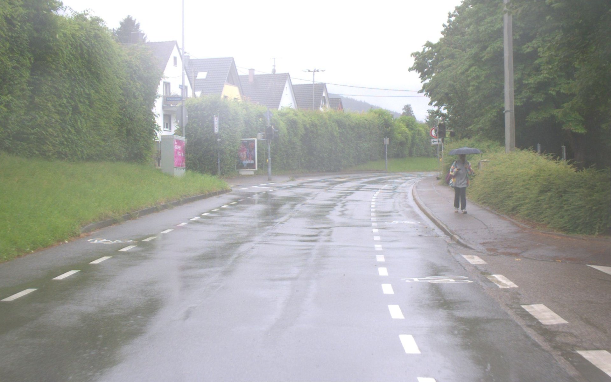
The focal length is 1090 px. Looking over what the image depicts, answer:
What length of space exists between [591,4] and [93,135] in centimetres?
2056

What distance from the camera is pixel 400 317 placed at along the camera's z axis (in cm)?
1098

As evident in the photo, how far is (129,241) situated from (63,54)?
11.9 m

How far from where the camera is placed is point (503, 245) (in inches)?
758

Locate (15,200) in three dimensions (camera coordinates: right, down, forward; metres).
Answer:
(-5.81, 0.27, 21.96)

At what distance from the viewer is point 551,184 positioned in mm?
22478

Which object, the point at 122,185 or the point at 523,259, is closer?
the point at 523,259

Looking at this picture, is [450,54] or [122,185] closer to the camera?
[122,185]

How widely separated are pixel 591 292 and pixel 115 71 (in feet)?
81.7

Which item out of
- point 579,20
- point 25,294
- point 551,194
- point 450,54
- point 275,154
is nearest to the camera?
point 25,294

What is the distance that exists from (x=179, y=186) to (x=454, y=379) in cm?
2697

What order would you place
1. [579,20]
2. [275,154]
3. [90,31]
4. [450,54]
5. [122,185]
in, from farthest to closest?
[450,54] > [275,154] > [90,31] > [122,185] > [579,20]

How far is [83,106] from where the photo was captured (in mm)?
32785

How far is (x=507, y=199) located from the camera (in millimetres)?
26624

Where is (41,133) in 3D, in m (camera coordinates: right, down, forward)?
(-7.08, -1.43, 29.45)

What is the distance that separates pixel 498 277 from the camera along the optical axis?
47.0 feet

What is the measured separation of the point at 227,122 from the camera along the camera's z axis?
58019 millimetres

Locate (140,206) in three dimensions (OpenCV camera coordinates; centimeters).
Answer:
(-394, 46, 2639)

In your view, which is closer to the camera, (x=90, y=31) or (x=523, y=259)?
(x=523, y=259)

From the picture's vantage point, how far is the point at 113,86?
35575 millimetres

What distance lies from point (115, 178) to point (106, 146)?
5.47m

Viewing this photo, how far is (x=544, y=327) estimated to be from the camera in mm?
10232

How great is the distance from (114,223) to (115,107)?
1424cm
